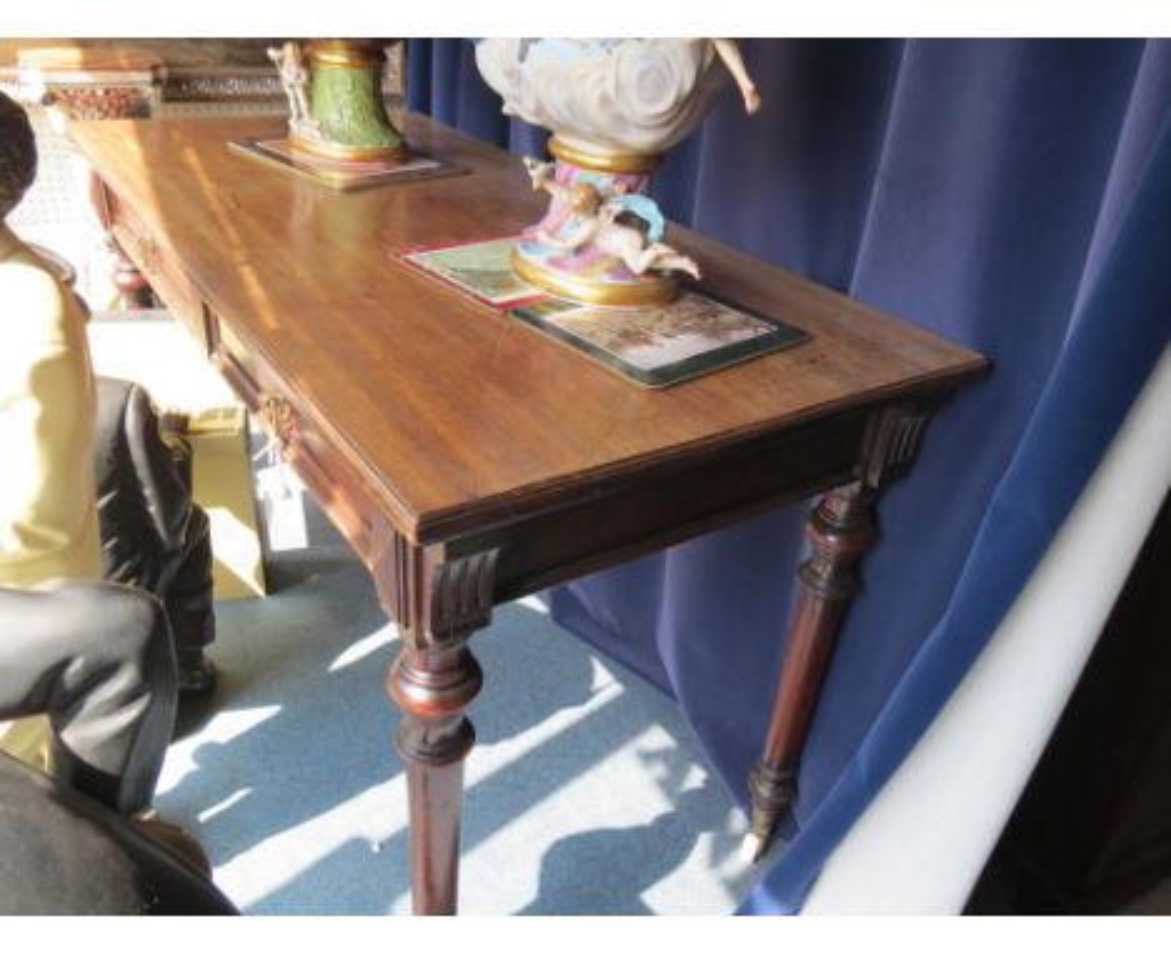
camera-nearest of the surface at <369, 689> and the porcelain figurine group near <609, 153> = The porcelain figurine group near <609, 153>
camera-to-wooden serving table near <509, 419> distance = 1.61 m
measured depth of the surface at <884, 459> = 1.89 m
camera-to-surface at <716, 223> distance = 2.25 m
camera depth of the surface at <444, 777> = 1.75 m
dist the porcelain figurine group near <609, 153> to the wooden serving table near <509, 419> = 0.42 m
